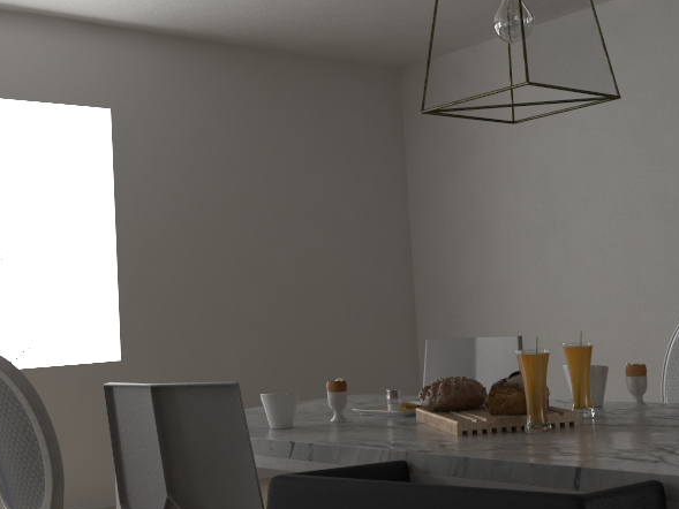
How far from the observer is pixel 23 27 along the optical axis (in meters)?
4.90

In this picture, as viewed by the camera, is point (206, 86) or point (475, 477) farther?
point (206, 86)

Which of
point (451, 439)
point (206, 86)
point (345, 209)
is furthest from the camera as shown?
point (345, 209)

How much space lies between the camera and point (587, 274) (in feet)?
17.5

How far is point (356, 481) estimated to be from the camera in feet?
5.05

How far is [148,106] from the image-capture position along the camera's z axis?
5285 mm

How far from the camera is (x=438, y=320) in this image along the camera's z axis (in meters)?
6.20

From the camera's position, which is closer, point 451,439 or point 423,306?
point 451,439

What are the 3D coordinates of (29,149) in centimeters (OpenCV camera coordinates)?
(-159, -54, 529)

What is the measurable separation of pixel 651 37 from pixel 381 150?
1.87 meters

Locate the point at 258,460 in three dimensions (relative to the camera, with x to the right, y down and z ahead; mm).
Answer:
(-176, 451, 2260)

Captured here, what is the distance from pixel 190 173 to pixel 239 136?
387 mm

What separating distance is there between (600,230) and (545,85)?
3396 millimetres

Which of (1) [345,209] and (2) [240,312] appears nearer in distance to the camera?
(2) [240,312]

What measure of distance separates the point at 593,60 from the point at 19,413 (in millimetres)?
1388

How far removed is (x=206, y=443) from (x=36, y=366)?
11.1 ft

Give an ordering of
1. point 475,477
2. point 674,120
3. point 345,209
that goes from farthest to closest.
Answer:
point 345,209 → point 674,120 → point 475,477

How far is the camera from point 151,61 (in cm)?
532

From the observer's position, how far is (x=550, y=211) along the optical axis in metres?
5.52

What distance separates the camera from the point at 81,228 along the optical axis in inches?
214

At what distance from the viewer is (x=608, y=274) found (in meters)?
5.23

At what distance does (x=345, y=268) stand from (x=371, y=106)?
104 centimetres

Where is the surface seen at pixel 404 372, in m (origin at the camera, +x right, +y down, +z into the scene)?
(0.39, 0.72, 6.25)
